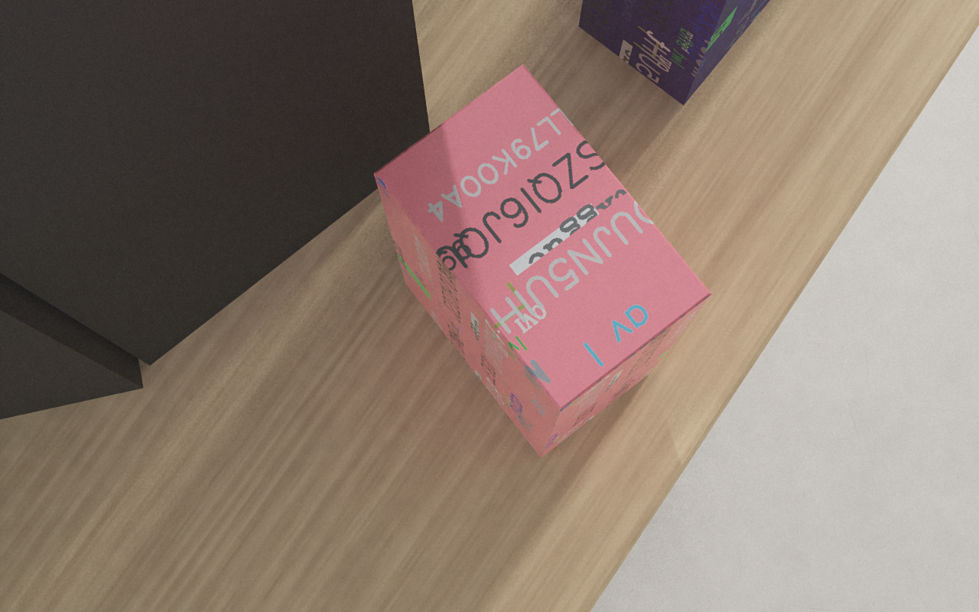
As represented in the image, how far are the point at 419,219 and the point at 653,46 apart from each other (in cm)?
19.6

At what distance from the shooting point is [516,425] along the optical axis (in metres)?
0.580

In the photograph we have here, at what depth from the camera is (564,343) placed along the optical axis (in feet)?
1.383

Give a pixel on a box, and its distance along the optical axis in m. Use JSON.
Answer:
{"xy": [535, 259], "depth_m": 0.427}

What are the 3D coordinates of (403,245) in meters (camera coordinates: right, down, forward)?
(-0.032, -0.022, 0.500)

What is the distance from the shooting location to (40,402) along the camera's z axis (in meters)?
0.567

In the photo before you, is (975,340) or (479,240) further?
(975,340)

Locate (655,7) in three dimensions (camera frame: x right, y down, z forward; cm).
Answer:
(6.7, -12.1, 54.7)

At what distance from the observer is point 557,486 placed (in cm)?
58.0

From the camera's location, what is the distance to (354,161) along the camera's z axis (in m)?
0.553

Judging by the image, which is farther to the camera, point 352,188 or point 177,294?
point 352,188

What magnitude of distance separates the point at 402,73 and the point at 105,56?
174 millimetres

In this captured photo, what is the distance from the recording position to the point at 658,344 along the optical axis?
0.459 meters

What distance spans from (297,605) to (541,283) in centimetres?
21.9

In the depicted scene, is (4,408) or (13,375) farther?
(4,408)

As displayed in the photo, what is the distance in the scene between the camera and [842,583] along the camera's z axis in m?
1.454

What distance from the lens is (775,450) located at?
1.482 meters

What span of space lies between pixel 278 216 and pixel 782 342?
3.441ft
